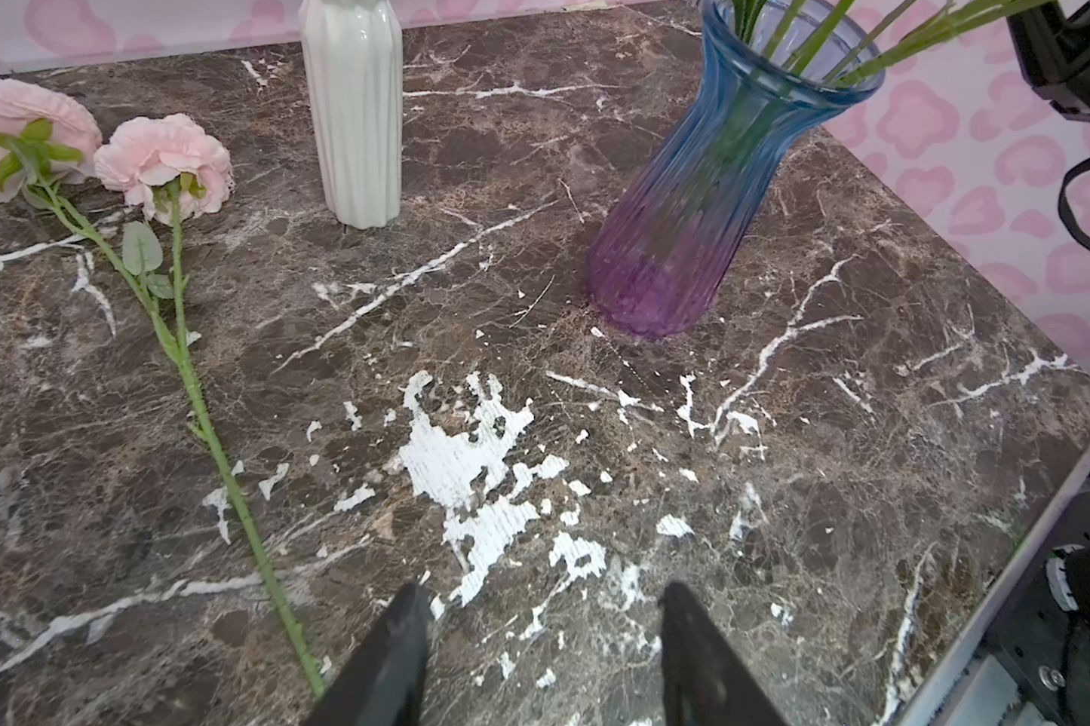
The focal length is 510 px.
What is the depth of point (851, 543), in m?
0.37
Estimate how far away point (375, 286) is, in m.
0.39
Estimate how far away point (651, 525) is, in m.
0.34
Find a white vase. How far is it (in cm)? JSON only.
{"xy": [351, 42], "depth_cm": 29.2}
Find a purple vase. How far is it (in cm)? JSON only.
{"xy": [673, 231], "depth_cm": 33.4}
